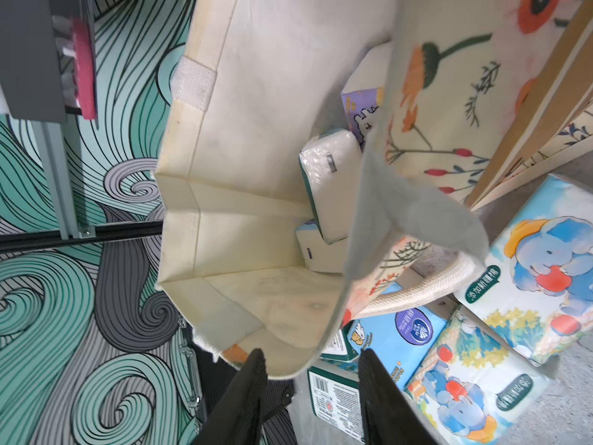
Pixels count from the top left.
> whats closer to the camera the purple pack at (x=361, y=107) or point (x=330, y=73)
I'd say the purple pack at (x=361, y=107).
> what is distance between point (x=249, y=138) and the purple pack at (x=361, y=107)
Report lengths in cm. Round it.
roughly 14 centimeters
> How far from the camera would you say point (x=178, y=333) is? Report lengths in cm. Round it.
66 centimeters from the camera.
